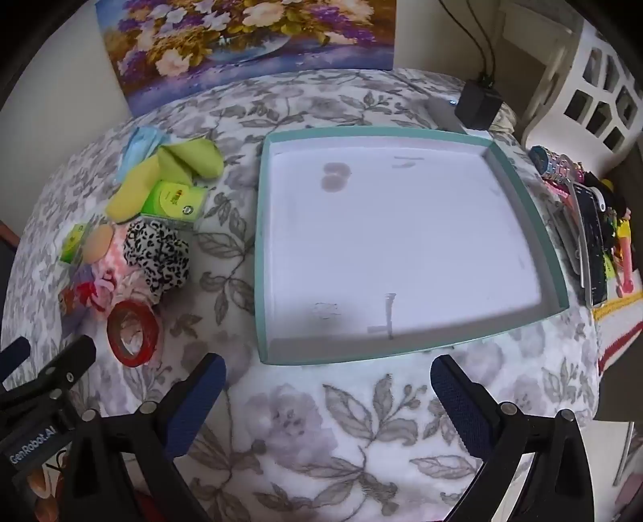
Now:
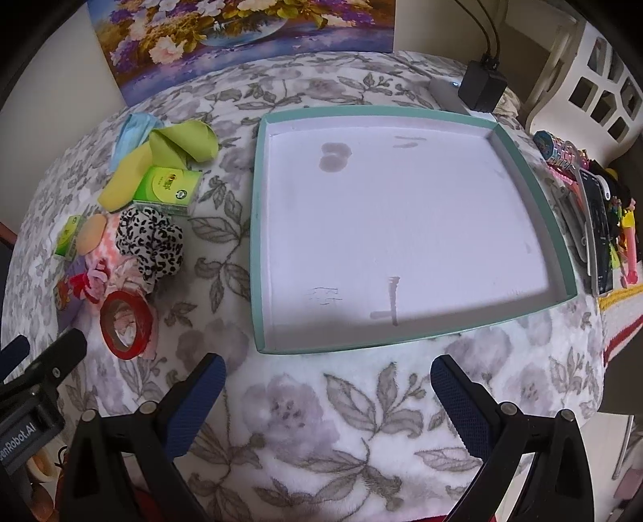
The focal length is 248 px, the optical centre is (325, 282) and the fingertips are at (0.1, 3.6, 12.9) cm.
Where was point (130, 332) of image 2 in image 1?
[136, 341]
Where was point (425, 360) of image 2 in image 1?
[419, 372]
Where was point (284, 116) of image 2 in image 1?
[287, 136]
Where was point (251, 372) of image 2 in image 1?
[254, 381]
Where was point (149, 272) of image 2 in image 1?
[156, 284]
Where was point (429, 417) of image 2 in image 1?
[423, 426]
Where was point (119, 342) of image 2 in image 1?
[125, 350]
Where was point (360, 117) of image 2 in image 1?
[360, 137]
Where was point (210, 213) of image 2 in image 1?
[216, 229]
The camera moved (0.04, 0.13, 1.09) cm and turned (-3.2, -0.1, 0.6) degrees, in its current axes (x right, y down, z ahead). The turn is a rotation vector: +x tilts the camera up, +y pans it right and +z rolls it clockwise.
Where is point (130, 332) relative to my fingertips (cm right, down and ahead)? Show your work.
In image 1: (136, 341)
Lens distortion: too large to triangulate
Depth by eye ≈ 16.0 cm
Right of the camera ≈ -16.8 cm
Down from the camera ≈ 4.2 cm
From the fingertips = (right, down, depth) − fingertips = (-16.8, 4.2, 16.0) − (0.1, 3.6, 12.9) = (-16.9, 0.6, 3.1) cm
Would closing now pinch that exact spot? no
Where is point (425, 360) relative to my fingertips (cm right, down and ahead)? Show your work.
In image 1: (419, 372)
Lens distortion: too large to triangulate
Depth by eye ≈ 16.7 cm
Right of the camera ≈ 7.4 cm
Down from the camera ≈ 5.8 cm
From the fingertips = (right, down, depth) − fingertips = (7.4, 5.8, 16.7) − (0.1, 3.6, 12.9) = (7.3, 2.2, 3.8) cm
Would closing now pinch that exact spot? no
